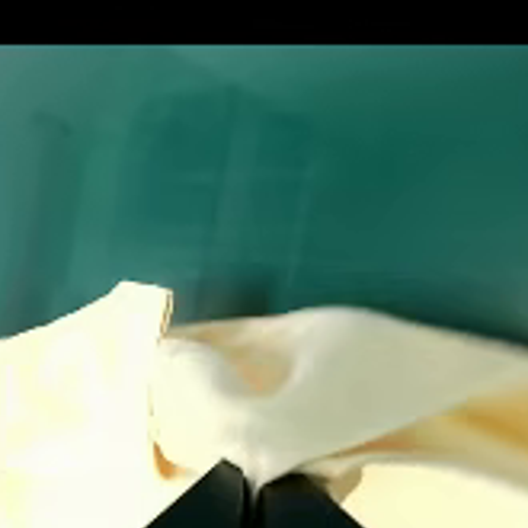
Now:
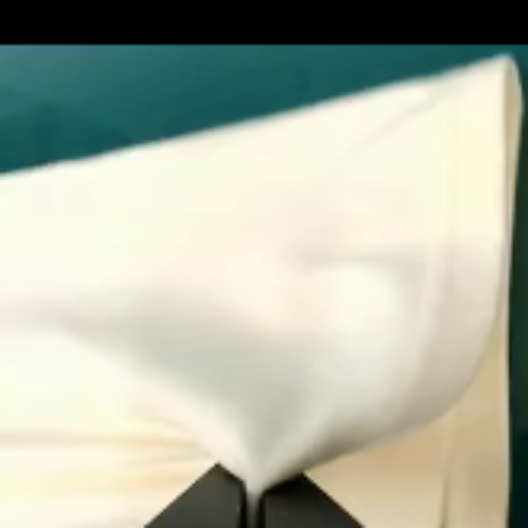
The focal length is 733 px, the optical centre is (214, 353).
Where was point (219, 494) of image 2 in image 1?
on the gripper
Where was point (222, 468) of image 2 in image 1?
on the gripper
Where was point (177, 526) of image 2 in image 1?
on the gripper
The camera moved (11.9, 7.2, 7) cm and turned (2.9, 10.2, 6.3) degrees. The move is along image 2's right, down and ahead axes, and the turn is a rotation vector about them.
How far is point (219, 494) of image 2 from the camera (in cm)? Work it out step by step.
Match in image 1: it moves with the camera, so can't triangulate
Estimated depth: about 13.6 cm
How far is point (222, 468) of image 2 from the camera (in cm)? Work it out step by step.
Match in image 1: it moves with the camera, so can't triangulate
Estimated depth: about 15.1 cm
